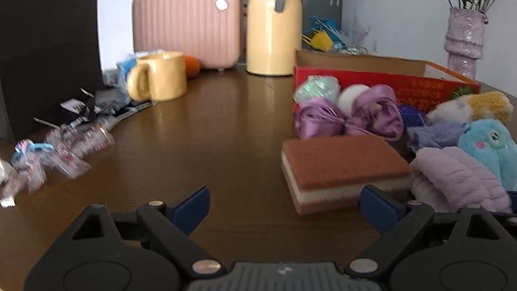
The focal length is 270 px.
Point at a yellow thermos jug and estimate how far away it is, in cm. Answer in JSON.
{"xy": [274, 18], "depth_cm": 59.3}
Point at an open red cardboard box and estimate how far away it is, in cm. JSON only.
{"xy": [414, 88], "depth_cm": 38.1}
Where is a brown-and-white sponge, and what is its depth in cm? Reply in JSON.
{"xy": [342, 169], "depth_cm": 20.3}
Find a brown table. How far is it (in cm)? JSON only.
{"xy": [223, 133], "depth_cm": 33.1}
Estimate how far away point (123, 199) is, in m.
0.196
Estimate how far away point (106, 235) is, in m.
0.064
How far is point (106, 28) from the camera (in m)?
2.457
